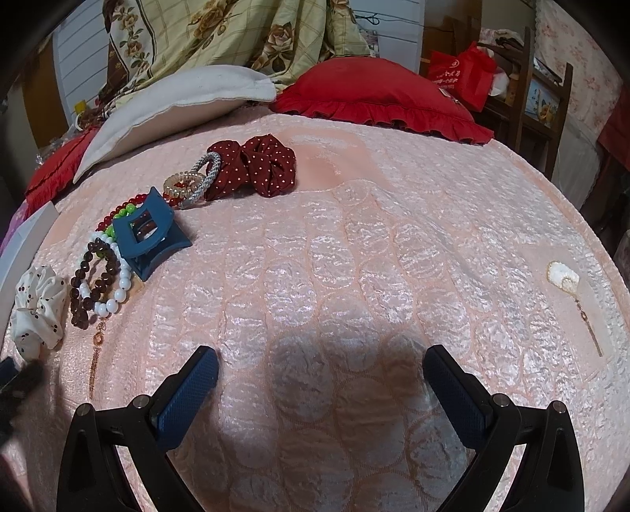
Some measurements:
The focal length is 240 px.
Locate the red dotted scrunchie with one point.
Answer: (256, 169)
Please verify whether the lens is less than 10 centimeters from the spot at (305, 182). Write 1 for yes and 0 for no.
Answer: 0
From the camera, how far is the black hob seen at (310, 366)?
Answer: I can't tell, because I don't see any black hob.
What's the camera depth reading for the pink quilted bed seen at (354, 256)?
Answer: It's roughly 14.8 centimeters from the lens.
